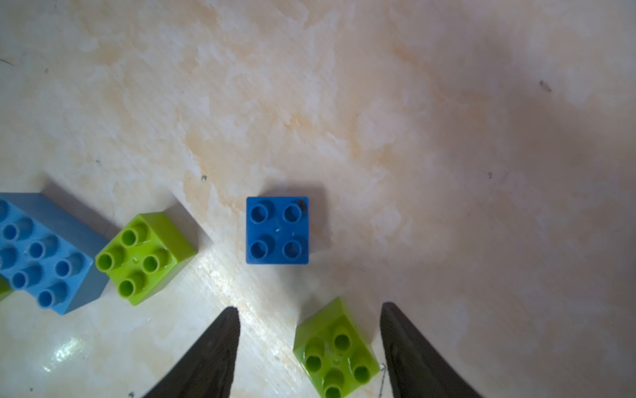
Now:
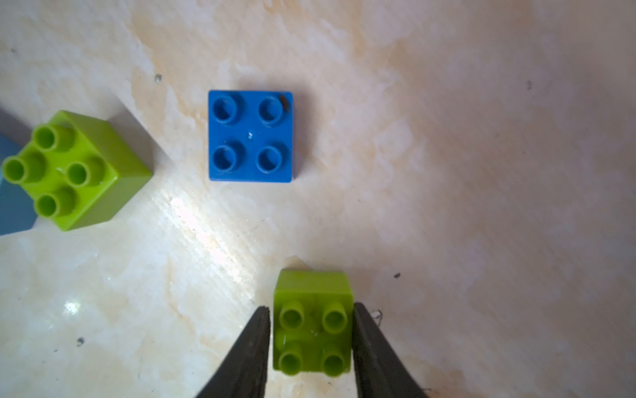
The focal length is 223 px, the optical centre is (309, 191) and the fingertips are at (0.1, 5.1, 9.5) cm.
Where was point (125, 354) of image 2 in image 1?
out of view
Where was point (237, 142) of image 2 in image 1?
[268, 235]
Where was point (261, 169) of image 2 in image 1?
[286, 256]
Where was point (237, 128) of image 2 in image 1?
[268, 225]
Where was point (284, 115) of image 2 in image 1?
[303, 216]
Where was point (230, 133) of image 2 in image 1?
[263, 230]
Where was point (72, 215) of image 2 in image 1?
[141, 293]
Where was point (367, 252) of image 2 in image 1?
[370, 313]
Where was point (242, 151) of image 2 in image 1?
[272, 243]
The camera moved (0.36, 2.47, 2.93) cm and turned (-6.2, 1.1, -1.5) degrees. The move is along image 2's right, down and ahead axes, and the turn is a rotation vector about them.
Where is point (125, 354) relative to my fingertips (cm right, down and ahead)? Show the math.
In image 1: out of view, so can't triangulate
Estimated depth ≈ 11.0 cm
Right of the camera ≈ -9.1 cm
Down from the camera ≈ 7.5 cm
Offset = (right, down, depth) - fingertips = (-9.1, 7.5, 11.0) - (0.1, 5.1, 9.5) = (-9.2, 2.4, 1.5) cm
Between the fingers? no
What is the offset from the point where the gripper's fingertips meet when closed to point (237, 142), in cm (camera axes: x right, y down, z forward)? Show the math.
In image 1: (268, 235)
Lens distortion: small, but non-square pixels can throw off triangulation
Estimated depth ≈ 8.4 cm
Right of the camera ≈ -2.8 cm
Down from the camera ≈ -1.7 cm
Offset = (right, down, depth) - fingertips = (-2.8, -1.7, 8.4) - (0.1, 5.1, 9.5) = (-2.9, -6.8, -1.1) cm
Between the fingers? no
